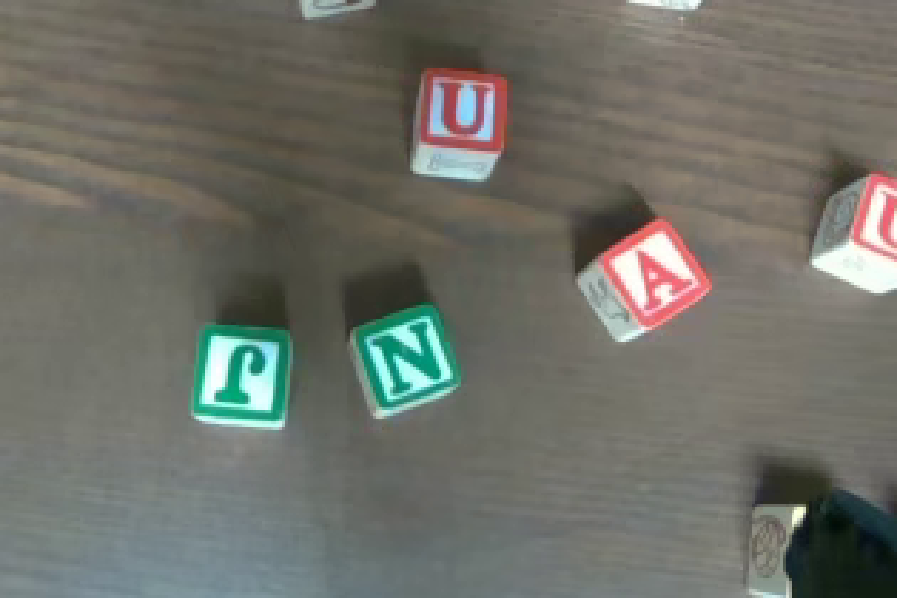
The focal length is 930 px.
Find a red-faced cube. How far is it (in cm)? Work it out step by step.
Position in the image: (642, 283)
Edges: (595, 313), (688, 252)
Span in the image = √((688 − 595)² + (313 − 252)²) = 111 px
Physical span ≈ 3.9 cm
Distance = focal length × physical span ÷ span in the image = 930 × 3.9 ÷ 111 = 32.7 cm
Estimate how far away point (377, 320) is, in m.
0.307
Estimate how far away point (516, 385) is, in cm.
33.5
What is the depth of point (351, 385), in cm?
33.2
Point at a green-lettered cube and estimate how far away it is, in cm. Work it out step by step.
Position in the image: (243, 363)
Edges: (237, 426), (247, 329)
Span in the image = √((247 − 237)² + (426 − 329)²) = 98 px
Physical span ≈ 3.1 cm
Distance = focal length × physical span ÷ span in the image = 930 × 3.1 ÷ 98 = 29.4 cm
